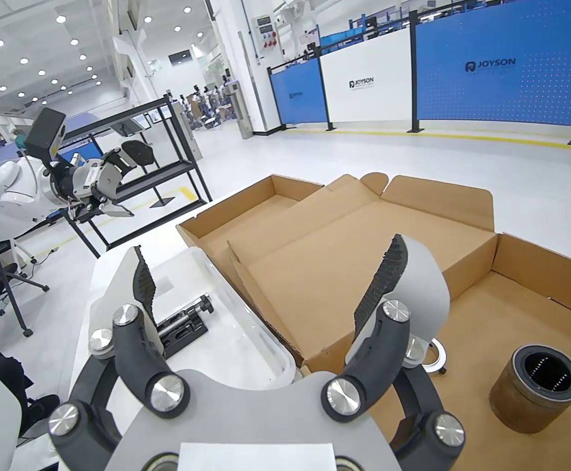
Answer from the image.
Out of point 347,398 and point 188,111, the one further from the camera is point 188,111.
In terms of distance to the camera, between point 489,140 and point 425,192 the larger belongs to point 489,140.
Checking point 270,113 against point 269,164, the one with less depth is point 269,164.
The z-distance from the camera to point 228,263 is 1.4 feet.
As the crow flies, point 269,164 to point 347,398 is 10.3 feet.
